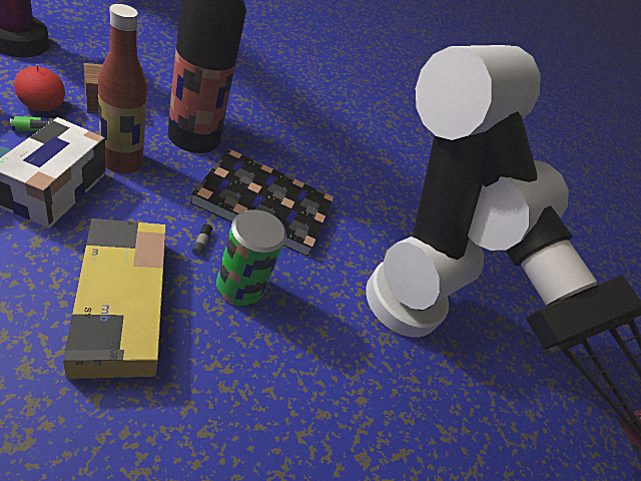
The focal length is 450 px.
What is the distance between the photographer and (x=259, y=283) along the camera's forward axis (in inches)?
21.88

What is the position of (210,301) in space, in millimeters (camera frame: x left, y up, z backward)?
(142, -79, -580)

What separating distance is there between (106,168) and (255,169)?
0.739 feet

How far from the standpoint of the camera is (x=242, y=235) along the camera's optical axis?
50.7cm

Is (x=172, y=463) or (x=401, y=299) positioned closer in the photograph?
(x=172, y=463)

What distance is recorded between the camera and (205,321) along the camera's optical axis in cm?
55.9

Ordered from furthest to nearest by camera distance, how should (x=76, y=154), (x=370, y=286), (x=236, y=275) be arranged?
(x=370, y=286)
(x=76, y=154)
(x=236, y=275)

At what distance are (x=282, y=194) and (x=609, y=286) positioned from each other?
46.2 cm

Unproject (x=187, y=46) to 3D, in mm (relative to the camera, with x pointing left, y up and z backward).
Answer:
(185, 271, -625)

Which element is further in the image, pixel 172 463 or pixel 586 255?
pixel 586 255

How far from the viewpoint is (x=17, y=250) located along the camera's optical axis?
53.9cm

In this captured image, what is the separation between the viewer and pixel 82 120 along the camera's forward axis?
0.716 m

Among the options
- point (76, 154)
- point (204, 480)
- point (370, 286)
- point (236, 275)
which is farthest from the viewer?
point (370, 286)

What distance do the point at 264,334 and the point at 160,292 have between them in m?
0.141

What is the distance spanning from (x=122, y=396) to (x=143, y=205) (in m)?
0.279

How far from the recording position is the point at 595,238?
39.31 inches

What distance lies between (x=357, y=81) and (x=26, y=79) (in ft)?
2.345

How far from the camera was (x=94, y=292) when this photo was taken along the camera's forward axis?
49.2cm

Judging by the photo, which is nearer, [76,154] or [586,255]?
[76,154]

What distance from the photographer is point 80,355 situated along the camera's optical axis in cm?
44.5

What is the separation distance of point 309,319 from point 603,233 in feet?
2.590

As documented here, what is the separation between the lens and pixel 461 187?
1.716 feet

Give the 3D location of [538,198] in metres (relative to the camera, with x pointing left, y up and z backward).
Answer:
(-0.250, 0.048, -0.513)
